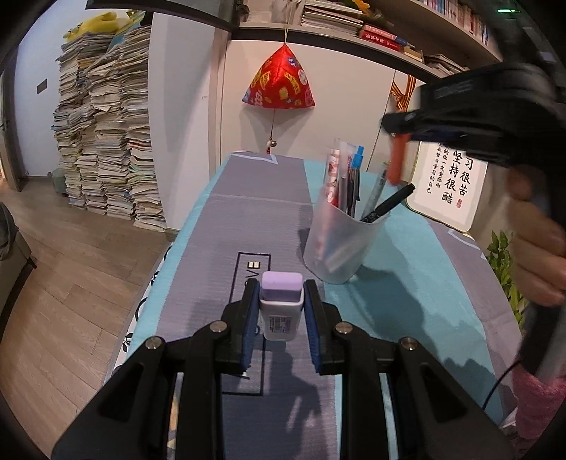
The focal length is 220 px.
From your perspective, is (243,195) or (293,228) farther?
(243,195)

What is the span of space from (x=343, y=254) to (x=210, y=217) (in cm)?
18.9

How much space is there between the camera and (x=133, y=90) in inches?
21.13

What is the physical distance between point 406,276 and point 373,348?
0.24 metres

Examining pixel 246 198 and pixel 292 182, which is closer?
pixel 246 198

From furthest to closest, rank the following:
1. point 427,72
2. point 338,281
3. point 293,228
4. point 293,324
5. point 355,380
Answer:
point 427,72 → point 293,228 → point 338,281 → point 293,324 → point 355,380

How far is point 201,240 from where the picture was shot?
26.0cm

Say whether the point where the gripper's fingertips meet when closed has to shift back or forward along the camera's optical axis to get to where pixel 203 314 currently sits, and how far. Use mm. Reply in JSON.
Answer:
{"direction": "forward", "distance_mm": 57}

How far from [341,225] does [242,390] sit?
6.61 inches

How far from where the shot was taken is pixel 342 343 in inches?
2.85

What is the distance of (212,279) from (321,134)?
59.0 centimetres

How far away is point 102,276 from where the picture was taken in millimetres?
692

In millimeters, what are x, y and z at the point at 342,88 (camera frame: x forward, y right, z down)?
(535, 175, -428)

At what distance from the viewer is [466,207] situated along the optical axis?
35.9cm

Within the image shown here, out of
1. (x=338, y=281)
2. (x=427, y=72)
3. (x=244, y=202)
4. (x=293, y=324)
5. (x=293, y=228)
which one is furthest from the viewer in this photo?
(x=427, y=72)

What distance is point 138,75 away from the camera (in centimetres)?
49.3

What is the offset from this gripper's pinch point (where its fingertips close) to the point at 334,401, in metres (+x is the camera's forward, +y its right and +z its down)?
(0.009, 0.043, 0.111)

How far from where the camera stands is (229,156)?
0.46 meters

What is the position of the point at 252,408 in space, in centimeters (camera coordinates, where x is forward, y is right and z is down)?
(12.9, -2.6, 14.1)

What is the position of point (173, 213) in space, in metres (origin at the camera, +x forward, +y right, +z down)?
(0.825, -0.466, -0.072)

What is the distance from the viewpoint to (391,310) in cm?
21.9

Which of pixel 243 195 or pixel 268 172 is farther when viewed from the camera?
pixel 268 172

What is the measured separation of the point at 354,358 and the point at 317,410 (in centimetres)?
12.7

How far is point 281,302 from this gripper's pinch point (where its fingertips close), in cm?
1.8

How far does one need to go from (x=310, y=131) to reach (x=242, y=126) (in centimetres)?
22.2

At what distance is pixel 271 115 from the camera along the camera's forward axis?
613mm

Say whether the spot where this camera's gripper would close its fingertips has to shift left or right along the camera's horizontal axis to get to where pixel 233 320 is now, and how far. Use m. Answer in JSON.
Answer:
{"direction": "left", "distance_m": 0.022}
